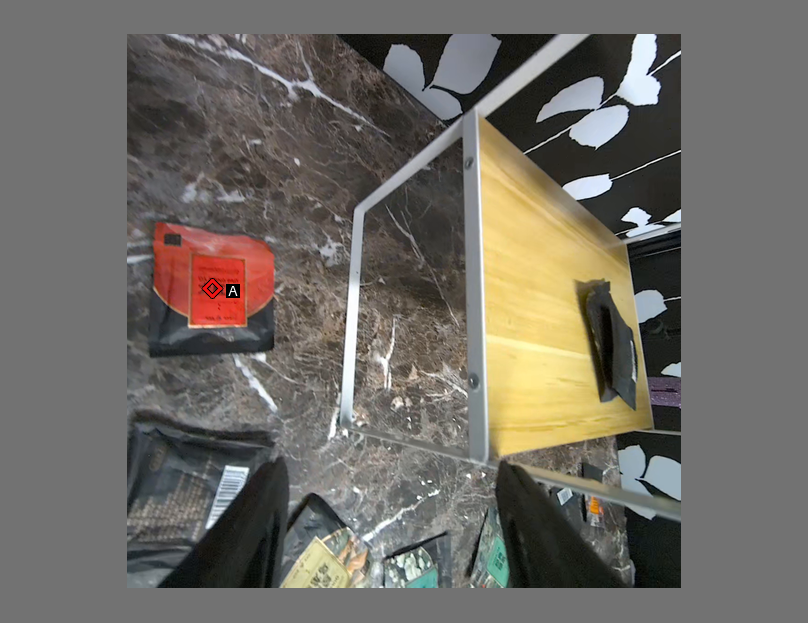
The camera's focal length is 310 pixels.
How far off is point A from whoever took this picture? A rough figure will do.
229 mm
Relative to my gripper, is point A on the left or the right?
Left
